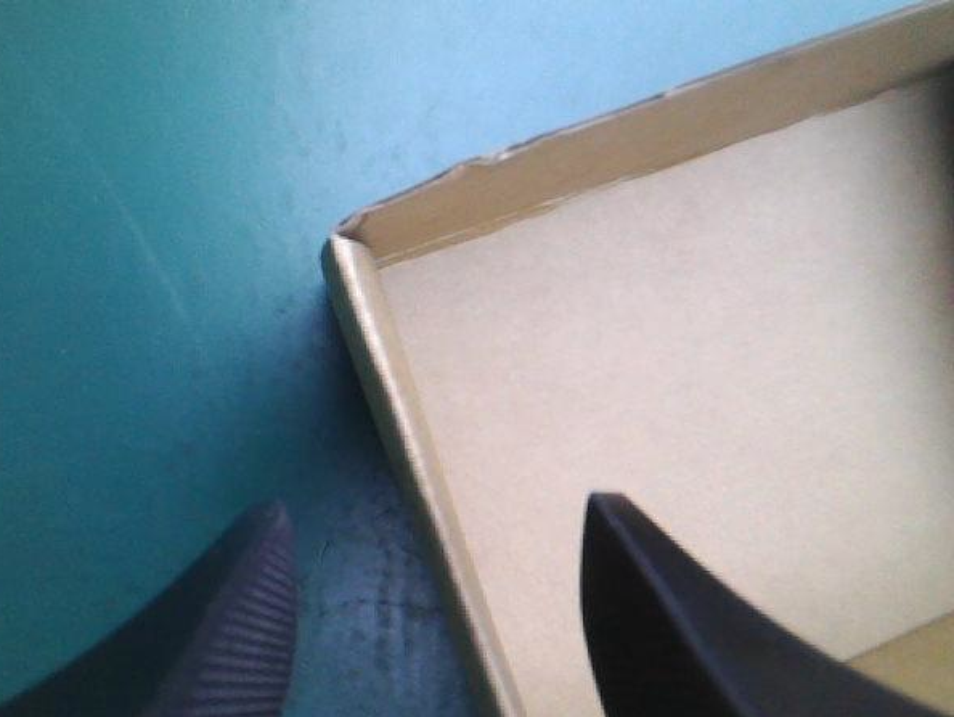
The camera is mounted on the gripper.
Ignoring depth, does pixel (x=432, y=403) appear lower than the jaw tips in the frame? No.
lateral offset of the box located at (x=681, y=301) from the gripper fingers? Around 3.1 inches to the right.
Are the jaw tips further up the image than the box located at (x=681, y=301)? No.
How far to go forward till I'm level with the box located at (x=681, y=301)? 5.6 inches more.
